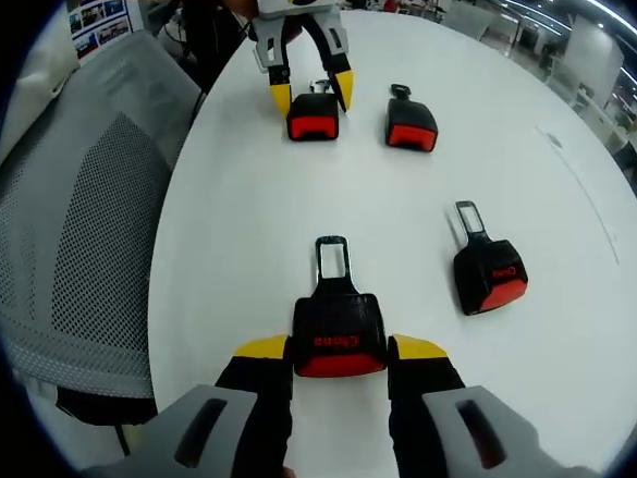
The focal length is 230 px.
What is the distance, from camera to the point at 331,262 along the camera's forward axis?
15.9 centimetres

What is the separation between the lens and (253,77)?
346 millimetres

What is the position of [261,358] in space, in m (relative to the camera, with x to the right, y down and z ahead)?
(-0.024, 0.050, 0.085)

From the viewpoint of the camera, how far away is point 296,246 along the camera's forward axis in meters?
0.171

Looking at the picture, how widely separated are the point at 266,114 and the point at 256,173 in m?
0.115

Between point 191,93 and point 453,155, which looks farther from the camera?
point 191,93

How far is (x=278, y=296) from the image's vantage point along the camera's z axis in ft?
0.503

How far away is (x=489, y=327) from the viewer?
12.9 cm

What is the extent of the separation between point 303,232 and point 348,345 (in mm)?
94

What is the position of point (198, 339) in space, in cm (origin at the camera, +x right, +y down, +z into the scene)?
(-8.7, 7.1, 13.9)

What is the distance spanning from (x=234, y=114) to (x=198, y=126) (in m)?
0.056

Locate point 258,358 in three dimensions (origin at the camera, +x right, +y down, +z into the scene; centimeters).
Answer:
(-2.5, 4.9, 8.5)

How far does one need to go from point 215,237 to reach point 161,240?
6.2 centimetres

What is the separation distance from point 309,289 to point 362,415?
9.3cm

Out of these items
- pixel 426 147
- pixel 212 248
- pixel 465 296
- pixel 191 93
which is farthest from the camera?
pixel 191 93

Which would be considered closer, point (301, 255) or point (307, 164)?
point (301, 255)

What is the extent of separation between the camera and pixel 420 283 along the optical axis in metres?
0.151

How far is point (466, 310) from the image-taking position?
0.437ft

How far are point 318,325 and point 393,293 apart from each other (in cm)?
6.1

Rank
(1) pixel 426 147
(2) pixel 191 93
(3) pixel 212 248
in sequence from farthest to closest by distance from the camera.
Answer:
(2) pixel 191 93 → (1) pixel 426 147 → (3) pixel 212 248

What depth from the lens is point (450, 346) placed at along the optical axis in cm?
12.7

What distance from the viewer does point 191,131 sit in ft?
0.883

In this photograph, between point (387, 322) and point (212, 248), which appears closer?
point (387, 322)
